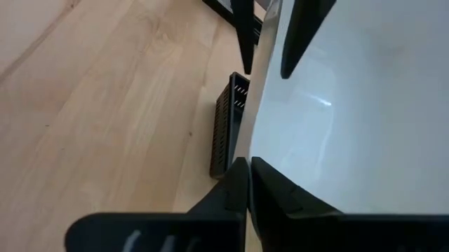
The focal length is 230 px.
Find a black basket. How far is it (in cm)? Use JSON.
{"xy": [229, 106], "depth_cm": 29.5}
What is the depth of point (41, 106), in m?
0.203
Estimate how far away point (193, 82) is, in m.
0.340
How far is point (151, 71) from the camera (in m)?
0.297
